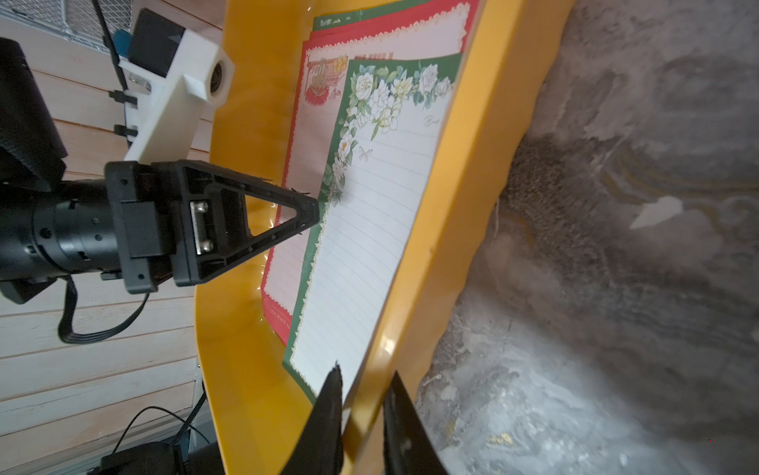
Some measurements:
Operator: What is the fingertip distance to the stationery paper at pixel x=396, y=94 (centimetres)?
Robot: The gap is 13.7 centimetres.
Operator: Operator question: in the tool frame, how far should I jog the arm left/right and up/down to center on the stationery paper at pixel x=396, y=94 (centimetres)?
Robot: Go 1.7 centimetres to the right and 8.7 centimetres up.
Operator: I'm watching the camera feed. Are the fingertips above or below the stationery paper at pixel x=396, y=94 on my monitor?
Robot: In the frame, the fingertips are below the stationery paper at pixel x=396, y=94.
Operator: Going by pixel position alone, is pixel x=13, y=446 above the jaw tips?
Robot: No.
